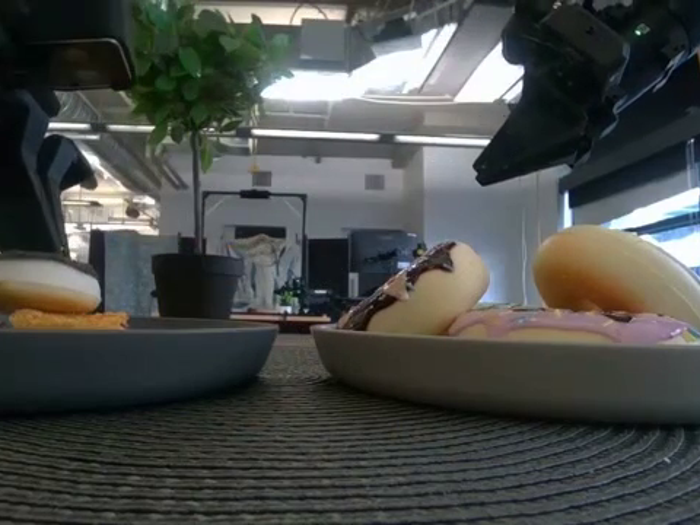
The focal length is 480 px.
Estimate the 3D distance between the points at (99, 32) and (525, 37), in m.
0.317
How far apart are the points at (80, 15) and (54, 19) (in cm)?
1.1
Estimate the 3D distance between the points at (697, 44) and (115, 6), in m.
0.378
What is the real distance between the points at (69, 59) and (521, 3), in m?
0.322
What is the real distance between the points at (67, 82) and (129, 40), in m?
0.039
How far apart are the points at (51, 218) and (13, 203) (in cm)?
2.2
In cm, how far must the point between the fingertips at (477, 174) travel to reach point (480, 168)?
1.8
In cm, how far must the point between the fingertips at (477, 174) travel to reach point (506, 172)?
2.6
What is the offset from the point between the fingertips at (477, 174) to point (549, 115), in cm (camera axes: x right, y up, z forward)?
3.6, 3.4, -4.2
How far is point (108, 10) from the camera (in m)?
0.215
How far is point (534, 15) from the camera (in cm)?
34.9
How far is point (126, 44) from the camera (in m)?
0.225
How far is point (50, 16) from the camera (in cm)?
20.8
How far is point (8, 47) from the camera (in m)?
0.203
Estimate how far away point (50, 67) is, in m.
0.233
